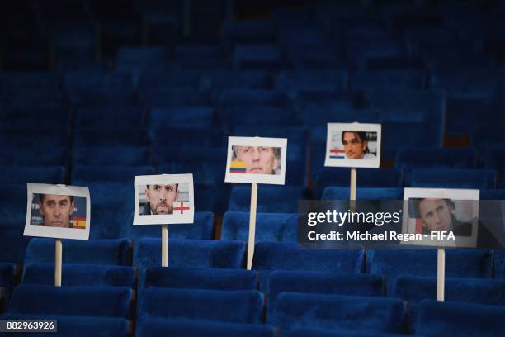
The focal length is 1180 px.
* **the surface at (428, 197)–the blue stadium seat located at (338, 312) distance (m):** 0.62
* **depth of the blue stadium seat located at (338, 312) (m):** 4.86
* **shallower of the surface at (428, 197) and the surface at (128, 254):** surface at (428, 197)
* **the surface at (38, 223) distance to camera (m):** 5.30
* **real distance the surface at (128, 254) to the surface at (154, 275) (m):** 0.46
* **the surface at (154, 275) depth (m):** 5.34
